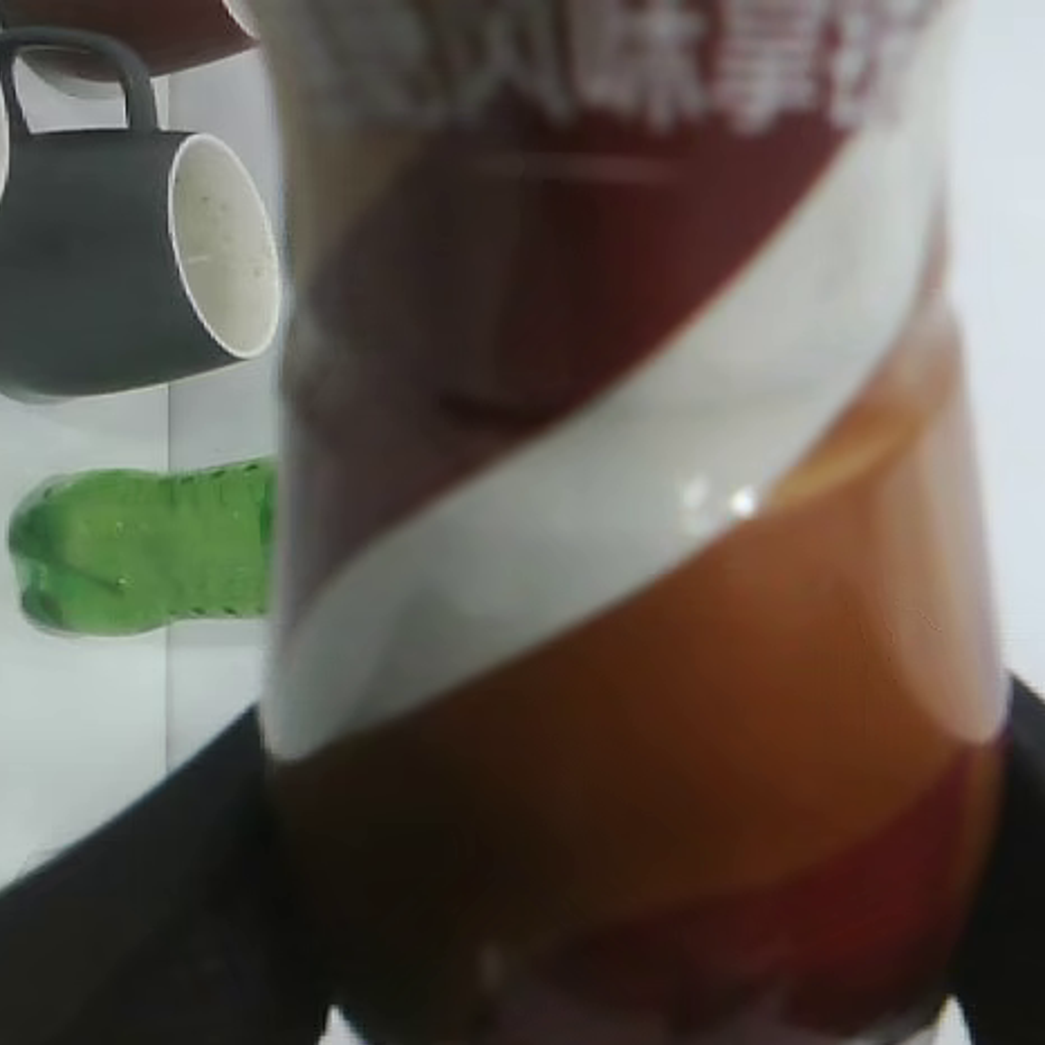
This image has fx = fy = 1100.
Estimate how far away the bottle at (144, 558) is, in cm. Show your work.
Actual size ~ 5.6 cm
Endpoints: (139, 472), (149, 629)
Apparent size = sqrt((149 - 139)**2 + (629 - 472)**2) = 157 px
Depth = focal length * actual size / apparent size = 1100 * 5.6 / 157 = 39.2 cm
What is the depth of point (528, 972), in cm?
7.2
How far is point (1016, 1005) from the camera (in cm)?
9.1
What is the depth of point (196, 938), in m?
0.077
